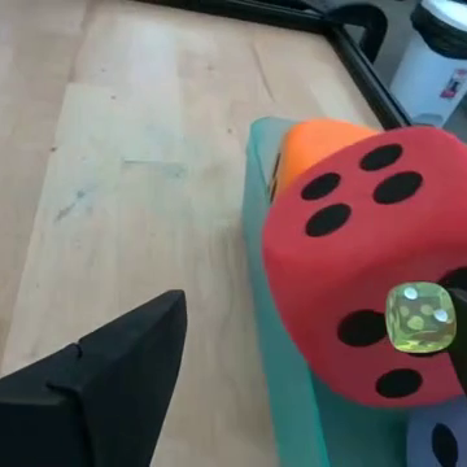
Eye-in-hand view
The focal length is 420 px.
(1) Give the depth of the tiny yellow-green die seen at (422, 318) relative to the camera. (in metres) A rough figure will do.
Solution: about 0.10m
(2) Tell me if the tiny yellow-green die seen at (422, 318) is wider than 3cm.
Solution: no
